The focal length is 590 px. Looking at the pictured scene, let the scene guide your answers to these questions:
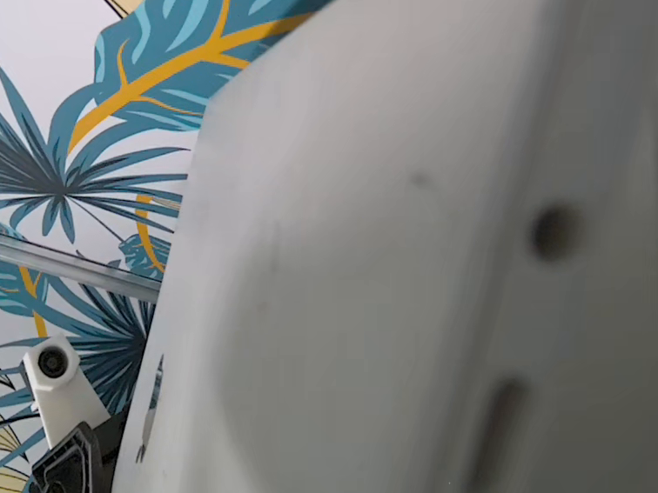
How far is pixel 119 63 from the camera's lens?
36.9 centimetres

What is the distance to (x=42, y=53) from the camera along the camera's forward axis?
0.37 metres

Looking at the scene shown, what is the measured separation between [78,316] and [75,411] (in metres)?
0.57

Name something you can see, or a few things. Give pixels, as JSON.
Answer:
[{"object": "lid", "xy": [373, 323]}]

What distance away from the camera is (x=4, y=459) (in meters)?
0.82

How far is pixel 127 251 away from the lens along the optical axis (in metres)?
0.82

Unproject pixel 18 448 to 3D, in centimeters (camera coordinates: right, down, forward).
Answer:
(-47.4, 29.5, 83.4)

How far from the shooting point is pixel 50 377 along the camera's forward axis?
1.295 ft

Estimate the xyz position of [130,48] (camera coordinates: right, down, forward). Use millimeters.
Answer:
(-125, -119, 351)

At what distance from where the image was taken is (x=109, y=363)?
3.041 ft

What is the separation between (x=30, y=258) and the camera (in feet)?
2.87

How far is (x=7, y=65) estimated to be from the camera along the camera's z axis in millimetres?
386
